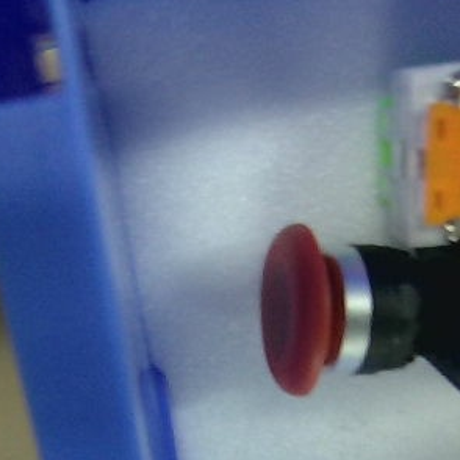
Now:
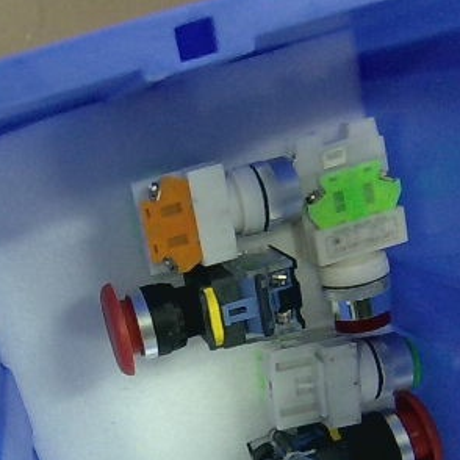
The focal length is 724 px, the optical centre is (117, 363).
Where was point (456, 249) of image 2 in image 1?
out of view
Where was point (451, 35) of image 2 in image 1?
out of view
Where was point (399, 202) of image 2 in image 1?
out of view
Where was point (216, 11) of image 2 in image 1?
out of view
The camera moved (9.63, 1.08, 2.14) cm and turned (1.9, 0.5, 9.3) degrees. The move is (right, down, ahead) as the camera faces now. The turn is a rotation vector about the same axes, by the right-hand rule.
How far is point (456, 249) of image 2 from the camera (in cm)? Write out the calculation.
In image 1: out of view, so can't triangulate
Depth ≈ 26.0 cm
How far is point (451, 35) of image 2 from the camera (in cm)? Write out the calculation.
In image 1: out of view, so can't triangulate
Depth ≈ 22.6 cm
